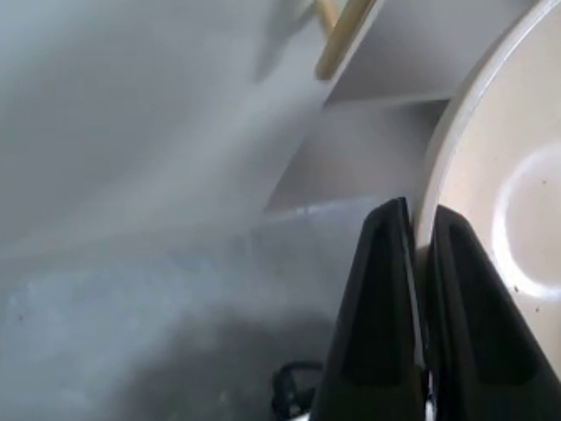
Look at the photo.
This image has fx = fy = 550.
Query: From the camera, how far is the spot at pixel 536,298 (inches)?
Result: 6.0
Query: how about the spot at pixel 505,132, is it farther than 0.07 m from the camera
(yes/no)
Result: Yes.
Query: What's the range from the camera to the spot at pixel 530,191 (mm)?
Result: 149
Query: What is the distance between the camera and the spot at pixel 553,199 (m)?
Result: 0.150
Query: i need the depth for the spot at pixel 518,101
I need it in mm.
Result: 134
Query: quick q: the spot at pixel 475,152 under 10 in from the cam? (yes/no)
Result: Yes.
